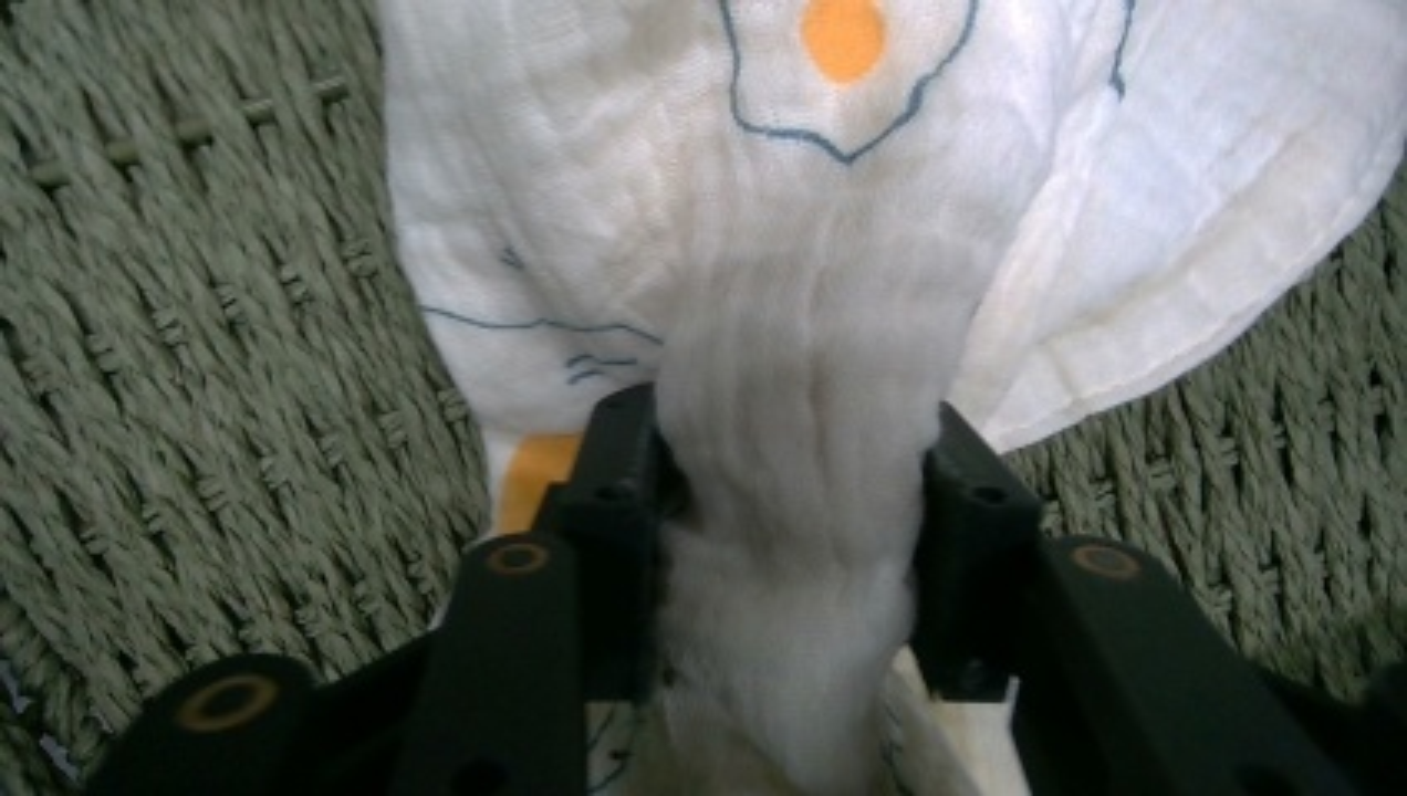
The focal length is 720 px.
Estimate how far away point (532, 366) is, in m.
0.10
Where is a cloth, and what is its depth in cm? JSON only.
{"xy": [990, 200], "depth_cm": 8.3}
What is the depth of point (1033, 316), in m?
0.10
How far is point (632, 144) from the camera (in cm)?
8.9
